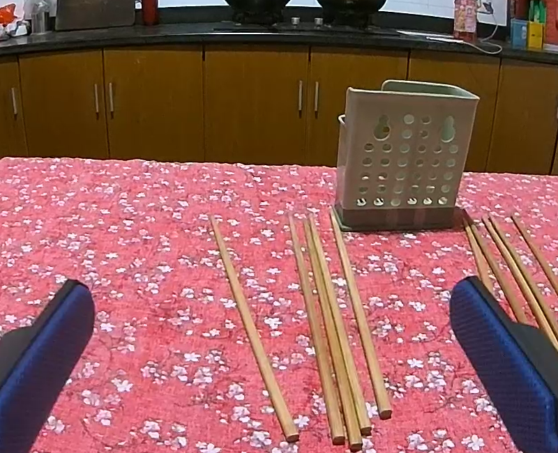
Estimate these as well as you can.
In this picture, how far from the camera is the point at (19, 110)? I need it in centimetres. Approximately 143.9cm.
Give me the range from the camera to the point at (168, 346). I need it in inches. Approximately 10.8in.
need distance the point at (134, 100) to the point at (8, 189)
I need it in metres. Approximately 1.091m.
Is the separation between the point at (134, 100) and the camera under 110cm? Nope.
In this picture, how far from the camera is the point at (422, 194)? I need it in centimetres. Approximately 41.9cm.
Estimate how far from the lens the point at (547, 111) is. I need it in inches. Approximately 61.8in.
